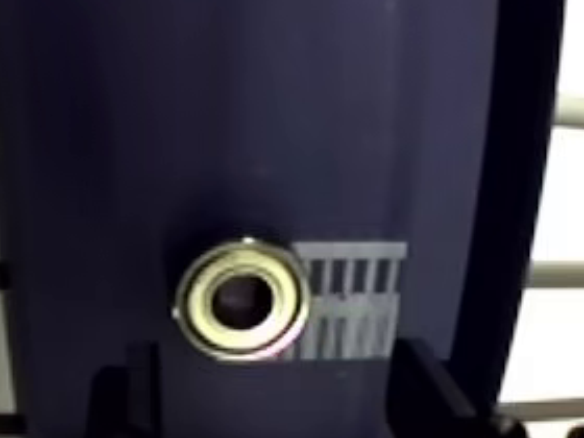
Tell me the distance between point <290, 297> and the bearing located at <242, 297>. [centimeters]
1.2cm
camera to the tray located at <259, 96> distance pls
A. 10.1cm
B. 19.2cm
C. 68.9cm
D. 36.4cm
B
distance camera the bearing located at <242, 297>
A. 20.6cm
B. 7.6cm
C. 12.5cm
A
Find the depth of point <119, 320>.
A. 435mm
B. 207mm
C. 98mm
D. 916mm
B
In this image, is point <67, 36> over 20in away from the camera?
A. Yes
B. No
B
